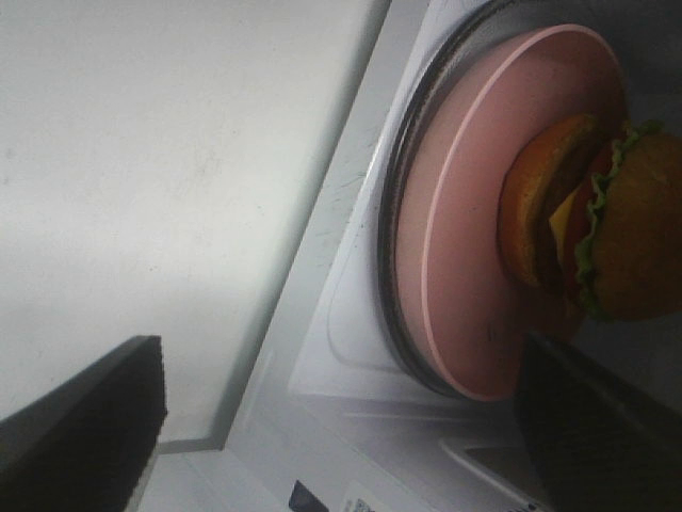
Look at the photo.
Operator: Estimate the straight-line distance from the gripper tips to the burger at <590, 218>. Tell me briefly.
Robot: I'd put it at 0.199 m.
Operator: Estimate the straight-line distance from the gripper tips to the round pink plate at <467, 314>. Tell me briefly.
Robot: I'd put it at 0.210 m.
Operator: Estimate the straight-line distance from the gripper tips to the white microwave at <375, 429>. Tell me briefly.
Robot: I'd put it at 0.136 m.
